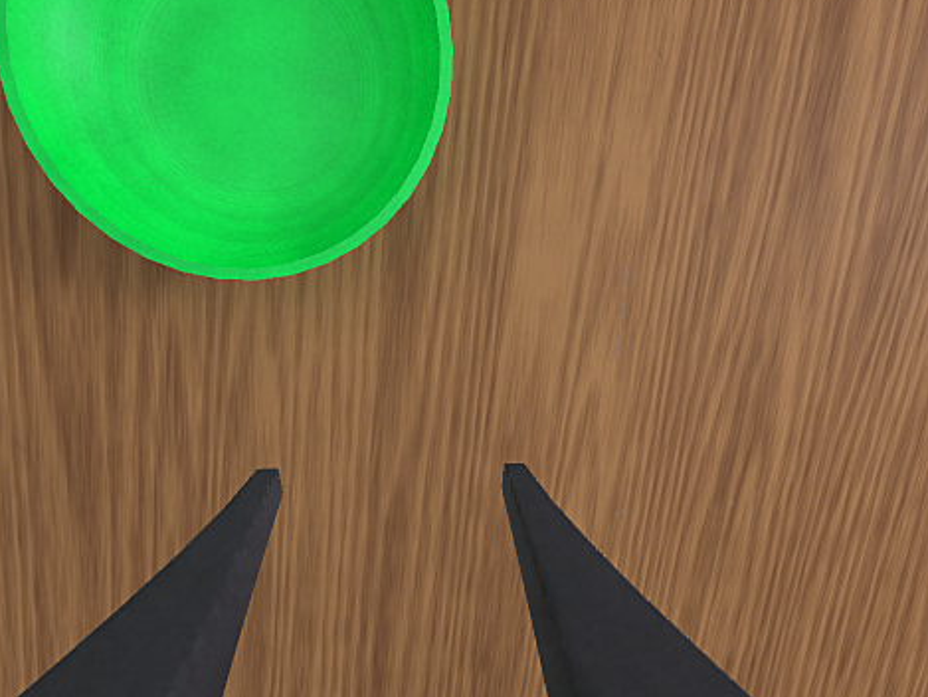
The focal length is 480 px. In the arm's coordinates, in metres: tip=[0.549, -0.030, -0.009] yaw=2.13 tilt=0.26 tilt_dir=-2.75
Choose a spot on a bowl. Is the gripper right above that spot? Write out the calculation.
Bowl: at (228, 98)
Going straight down, the gripper lands at: (391, 387)
Offset right in the image ~ -0.043 m
Offset up in the image ~ 0.086 m
Image right, in the arm's axes = (cos(yaw), sin(yaw)) = (cos(2.13), sin(2.13)) = (-0.531, 0.848)
Image up, in the arm's axes = (-sin(yaw), cos(yaw)) = (-0.848, -0.531)
Move = offset right * image right + offset up * image up = -0.043 * (-0.531, 0.848) + 0.086 * (-0.848, -0.531) = (-0.050, -0.082) m
Goal = tip + move = (0.549, -0.030) + (-0.050, -0.082) = (0.499, -0.112) m
Distance to move = sqrt((-0.050)**2 + (-0.082)**2) = 0.096 m
Lined up (within 0.02 m)? 0.096 >= 0.02, so no
